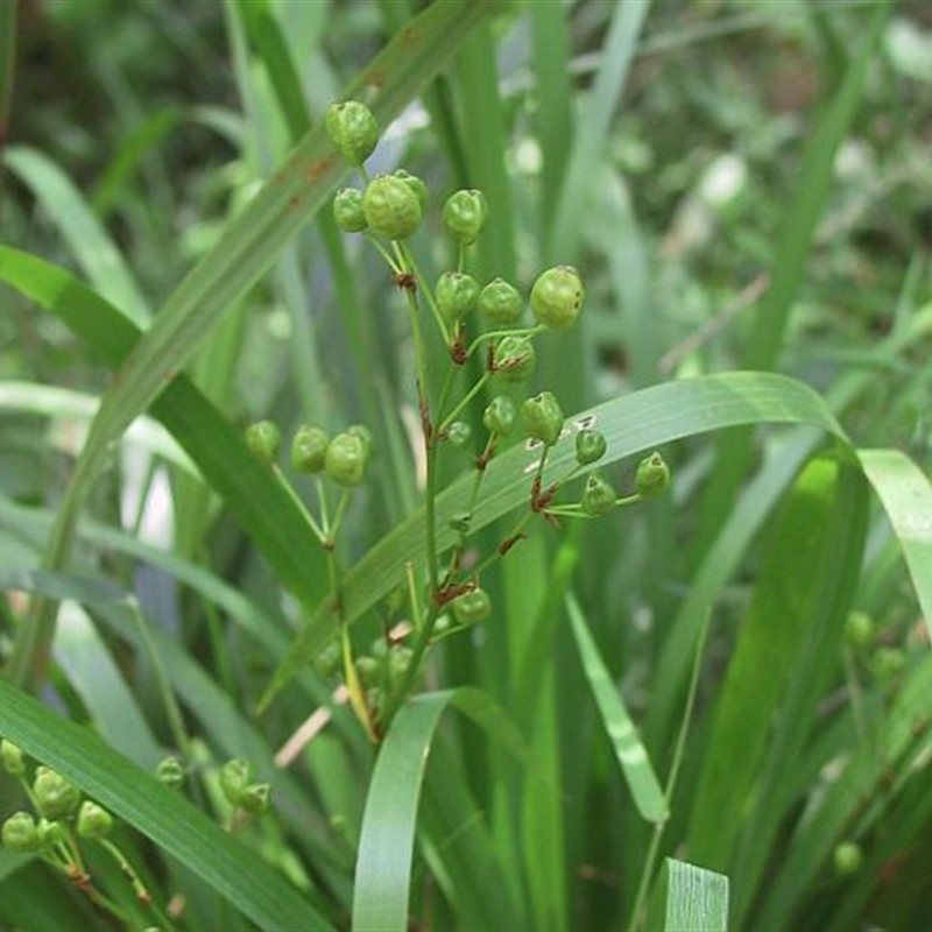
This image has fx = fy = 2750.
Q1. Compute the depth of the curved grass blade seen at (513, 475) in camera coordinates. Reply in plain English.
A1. Estimated at 35.1 centimetres.

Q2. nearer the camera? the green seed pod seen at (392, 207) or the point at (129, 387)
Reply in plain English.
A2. The green seed pod seen at (392, 207), I think.

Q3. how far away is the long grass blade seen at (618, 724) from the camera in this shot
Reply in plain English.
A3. That's 38.1 centimetres.

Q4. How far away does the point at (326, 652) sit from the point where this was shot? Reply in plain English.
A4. It's 36.2 centimetres away.

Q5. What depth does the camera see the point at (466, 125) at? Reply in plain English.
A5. I'd say 41.9 centimetres.

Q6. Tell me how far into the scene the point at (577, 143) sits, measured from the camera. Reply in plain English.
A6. Approximately 47.4 centimetres.

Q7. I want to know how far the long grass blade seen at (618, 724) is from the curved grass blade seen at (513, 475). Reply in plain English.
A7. About 4.8 centimetres apart.

